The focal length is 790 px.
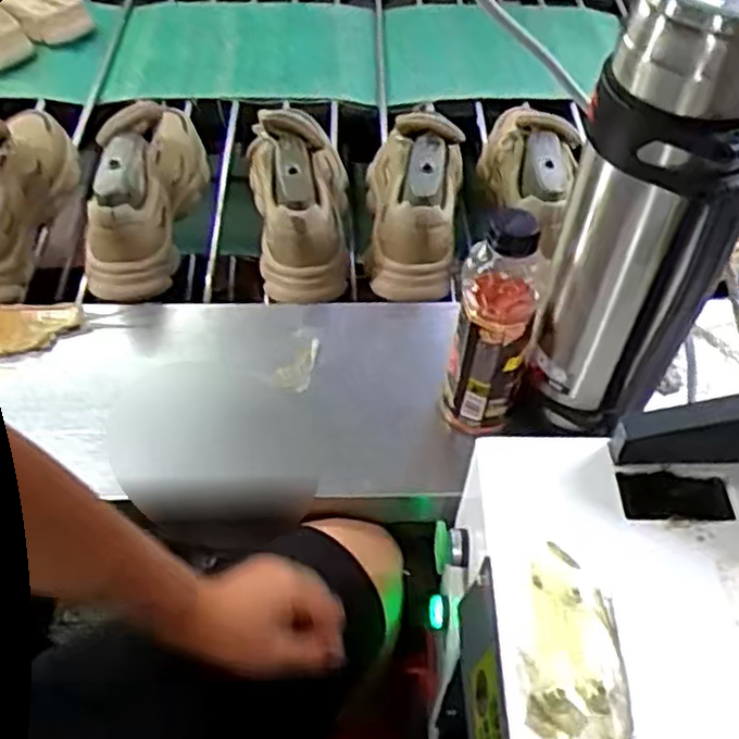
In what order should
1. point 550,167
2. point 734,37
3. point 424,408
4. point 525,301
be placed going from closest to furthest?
point 734,37 → point 525,301 → point 424,408 → point 550,167

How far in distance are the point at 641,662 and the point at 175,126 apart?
81.5 cm

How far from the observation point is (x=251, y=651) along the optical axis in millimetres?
555

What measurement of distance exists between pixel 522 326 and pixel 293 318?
26.7 centimetres

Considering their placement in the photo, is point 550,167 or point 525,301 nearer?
point 525,301

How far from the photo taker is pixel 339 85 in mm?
1081

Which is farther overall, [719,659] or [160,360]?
[160,360]

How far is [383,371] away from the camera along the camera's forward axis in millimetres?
768

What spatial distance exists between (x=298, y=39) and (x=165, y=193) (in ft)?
1.39

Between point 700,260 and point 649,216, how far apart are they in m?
0.05

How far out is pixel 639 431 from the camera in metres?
0.54

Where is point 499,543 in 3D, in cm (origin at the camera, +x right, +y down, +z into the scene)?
(8.6, 11.6, 52.2)

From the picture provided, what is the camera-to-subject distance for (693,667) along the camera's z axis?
47.0cm

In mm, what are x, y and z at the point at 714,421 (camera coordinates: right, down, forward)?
(231, 35, 526)

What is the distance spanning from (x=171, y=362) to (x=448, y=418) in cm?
27.9

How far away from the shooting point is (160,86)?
3.700 feet

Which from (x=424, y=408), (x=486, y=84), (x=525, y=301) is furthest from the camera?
(x=486, y=84)

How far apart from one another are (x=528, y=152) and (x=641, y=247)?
29.5 centimetres

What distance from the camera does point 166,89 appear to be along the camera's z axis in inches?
43.91

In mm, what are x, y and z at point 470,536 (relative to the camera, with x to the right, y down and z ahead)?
(76, 126, 592)

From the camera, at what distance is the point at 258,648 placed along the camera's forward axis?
0.55 meters

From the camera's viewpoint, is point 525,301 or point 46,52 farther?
point 46,52

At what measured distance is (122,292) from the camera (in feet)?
2.84
